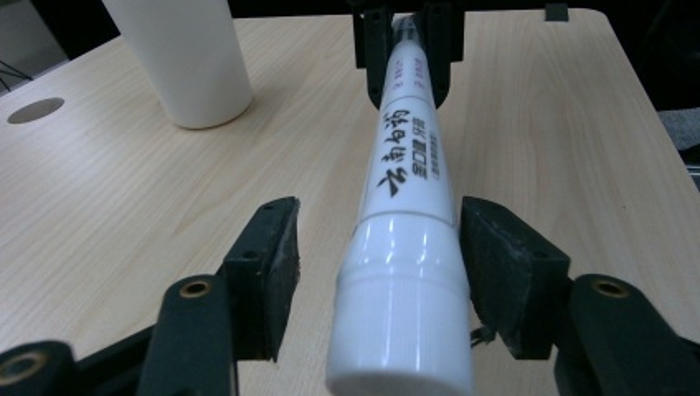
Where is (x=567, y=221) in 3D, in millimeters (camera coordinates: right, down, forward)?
(106, 11, 174)

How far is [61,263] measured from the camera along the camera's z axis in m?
0.193

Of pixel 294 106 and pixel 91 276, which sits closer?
pixel 91 276

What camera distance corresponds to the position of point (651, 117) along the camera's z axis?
22.3 centimetres

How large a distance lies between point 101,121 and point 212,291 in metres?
0.324

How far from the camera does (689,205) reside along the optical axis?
172 mm

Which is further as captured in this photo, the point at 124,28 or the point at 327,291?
the point at 124,28

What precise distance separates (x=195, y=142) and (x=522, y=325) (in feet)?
0.841

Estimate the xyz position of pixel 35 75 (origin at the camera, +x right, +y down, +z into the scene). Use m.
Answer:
(-1.181, -0.464, 1.337)

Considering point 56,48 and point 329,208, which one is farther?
point 56,48

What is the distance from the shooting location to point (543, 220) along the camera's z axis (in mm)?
176

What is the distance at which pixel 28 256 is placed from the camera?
0.200 m

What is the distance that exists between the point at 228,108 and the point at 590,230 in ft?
0.804

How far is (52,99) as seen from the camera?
0.362 m

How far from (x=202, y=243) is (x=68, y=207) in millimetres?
110

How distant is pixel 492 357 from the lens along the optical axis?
132 mm

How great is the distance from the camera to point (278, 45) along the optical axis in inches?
15.44

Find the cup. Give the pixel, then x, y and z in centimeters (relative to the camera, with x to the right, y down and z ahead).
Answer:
[185,56], at (-10.9, -9.4, 23.7)
